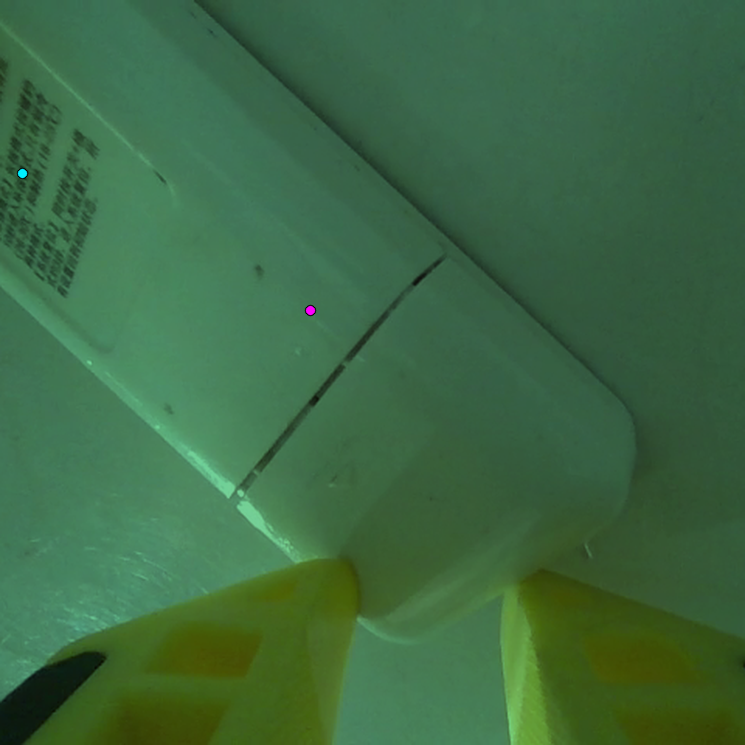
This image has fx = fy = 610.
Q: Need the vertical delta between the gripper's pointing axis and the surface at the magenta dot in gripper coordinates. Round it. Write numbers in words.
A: Five centimetres up.
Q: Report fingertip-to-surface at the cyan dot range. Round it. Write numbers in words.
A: Eight centimetres.
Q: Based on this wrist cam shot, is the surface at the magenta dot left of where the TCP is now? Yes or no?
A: Yes.
